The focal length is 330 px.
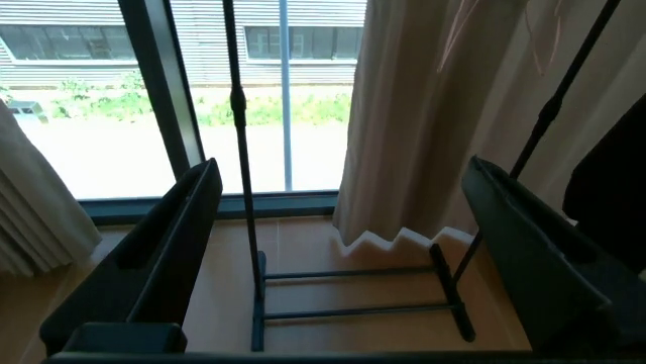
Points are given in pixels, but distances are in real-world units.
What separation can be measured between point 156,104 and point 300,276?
31.76 inches

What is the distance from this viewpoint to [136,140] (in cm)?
129.5

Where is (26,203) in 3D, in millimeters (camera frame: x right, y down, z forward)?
(-985, 79, 1088)

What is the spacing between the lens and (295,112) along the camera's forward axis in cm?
129.3

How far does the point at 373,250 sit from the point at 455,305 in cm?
38.2

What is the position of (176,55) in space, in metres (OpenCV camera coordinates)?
(-0.480, -0.412, 1.081)

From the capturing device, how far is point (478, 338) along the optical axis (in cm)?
118.6

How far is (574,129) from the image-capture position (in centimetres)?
113.2

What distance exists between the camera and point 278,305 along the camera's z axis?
48.57 inches

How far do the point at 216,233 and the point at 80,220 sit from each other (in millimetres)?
512

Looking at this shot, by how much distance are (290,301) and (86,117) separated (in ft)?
3.355

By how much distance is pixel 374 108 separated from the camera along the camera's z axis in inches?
39.50

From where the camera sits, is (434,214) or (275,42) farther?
(434,214)

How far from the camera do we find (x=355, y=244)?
1454 millimetres

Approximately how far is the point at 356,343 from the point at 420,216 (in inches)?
22.88

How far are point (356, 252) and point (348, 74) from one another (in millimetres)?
731

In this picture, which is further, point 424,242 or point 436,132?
point 424,242

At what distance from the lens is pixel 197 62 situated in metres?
1.131

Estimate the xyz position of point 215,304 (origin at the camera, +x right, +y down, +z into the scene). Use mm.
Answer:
(-398, 465, 1227)

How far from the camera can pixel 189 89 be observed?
1.183 metres

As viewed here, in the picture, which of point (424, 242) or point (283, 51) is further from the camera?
point (424, 242)
